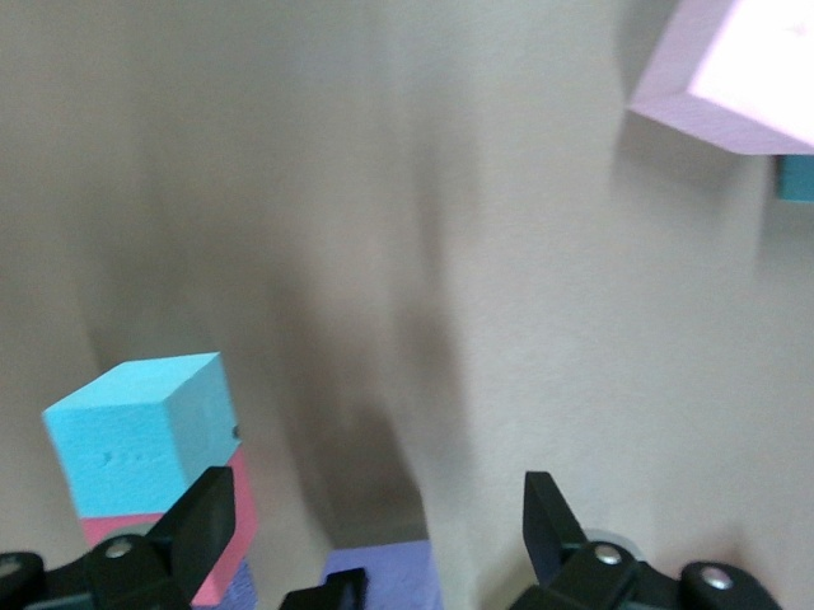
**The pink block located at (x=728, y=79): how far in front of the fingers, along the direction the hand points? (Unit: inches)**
0.9 in

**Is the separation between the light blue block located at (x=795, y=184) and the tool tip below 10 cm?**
no

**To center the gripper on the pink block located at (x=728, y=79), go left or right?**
right

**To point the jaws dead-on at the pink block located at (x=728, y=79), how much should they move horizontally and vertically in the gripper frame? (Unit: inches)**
right 4.8 in, up 5.6 in

